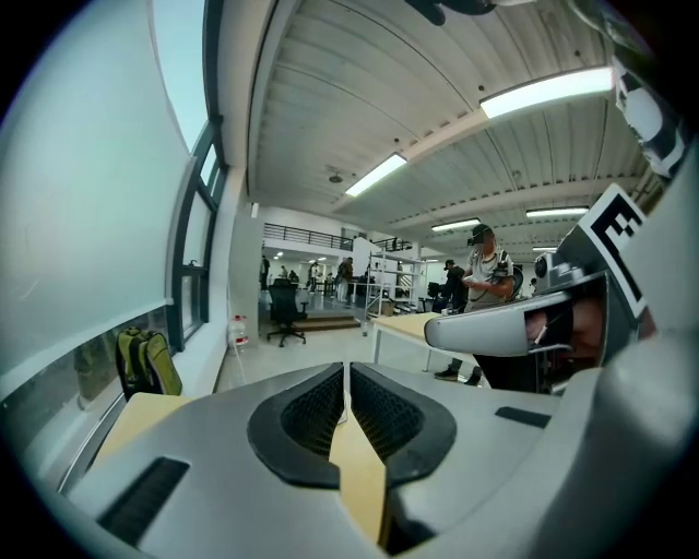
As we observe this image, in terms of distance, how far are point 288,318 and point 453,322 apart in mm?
2552

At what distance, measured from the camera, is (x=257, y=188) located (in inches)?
110.30

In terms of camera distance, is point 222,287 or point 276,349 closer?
point 222,287

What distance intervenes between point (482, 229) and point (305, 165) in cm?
253.7

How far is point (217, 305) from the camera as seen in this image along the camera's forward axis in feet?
5.855

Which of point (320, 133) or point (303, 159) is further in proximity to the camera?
point (303, 159)

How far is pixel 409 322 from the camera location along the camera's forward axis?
1.305 m

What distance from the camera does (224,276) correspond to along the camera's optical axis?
182.5 cm

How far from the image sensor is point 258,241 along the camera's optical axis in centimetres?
206.4

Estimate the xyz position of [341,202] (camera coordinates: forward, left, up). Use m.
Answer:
(3.268, 0.114, 1.722)

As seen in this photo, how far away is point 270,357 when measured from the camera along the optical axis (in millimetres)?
1871

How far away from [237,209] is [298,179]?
125.5cm

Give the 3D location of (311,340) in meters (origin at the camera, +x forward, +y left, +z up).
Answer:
(2.632, 0.579, -0.935)

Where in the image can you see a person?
[486, 274]

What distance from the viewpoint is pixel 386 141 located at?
1628 millimetres

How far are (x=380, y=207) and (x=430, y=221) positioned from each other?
1.252 metres

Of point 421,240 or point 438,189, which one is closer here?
point 438,189

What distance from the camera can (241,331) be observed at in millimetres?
1815
